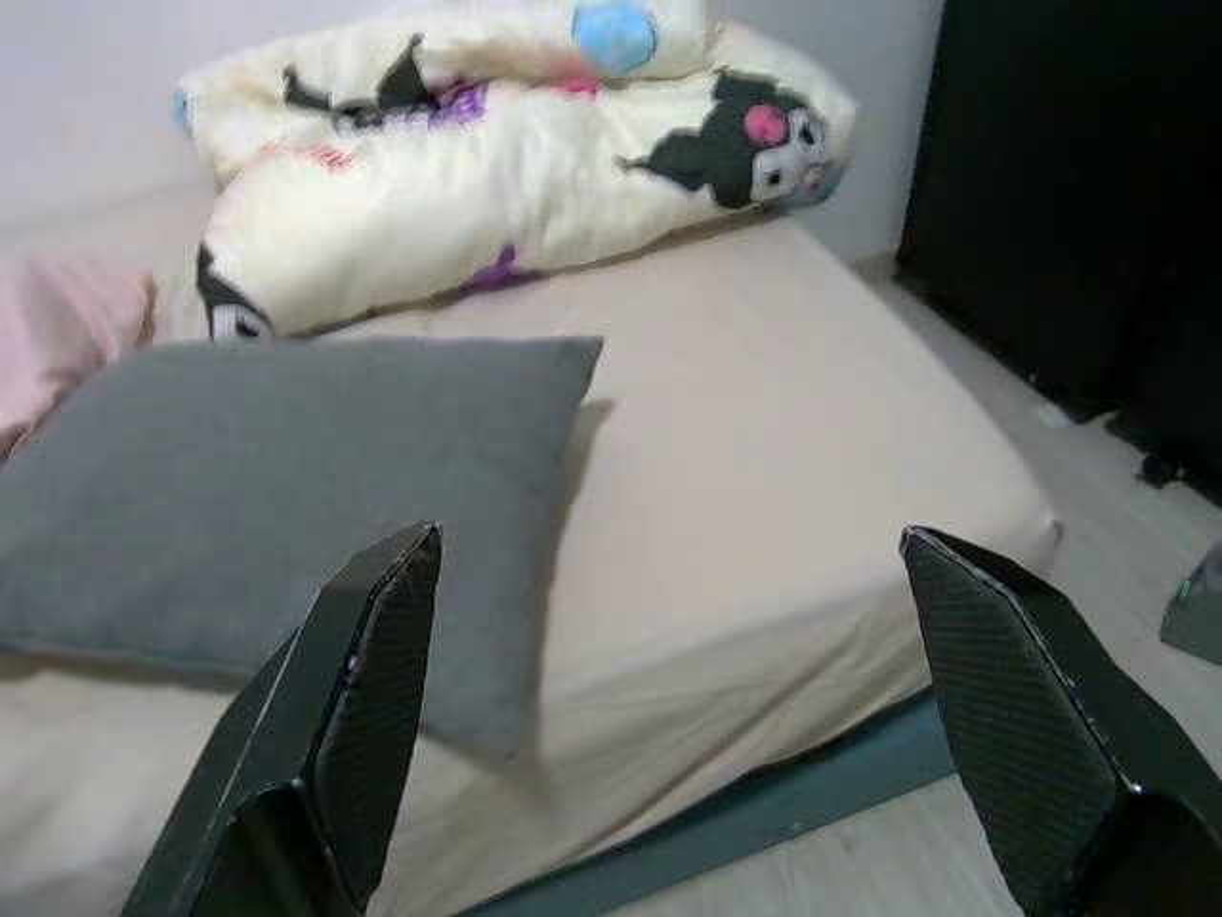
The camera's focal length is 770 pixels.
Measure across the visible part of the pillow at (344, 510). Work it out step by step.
Actual span ≈ 35.2 cm
Opposite edges: (20, 449), (552, 550)
Apparent span = √((552 - 20)² + (550 - 449)²) = 542 px
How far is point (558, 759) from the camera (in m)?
0.48
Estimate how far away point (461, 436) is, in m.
0.47
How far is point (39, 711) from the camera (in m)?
0.48
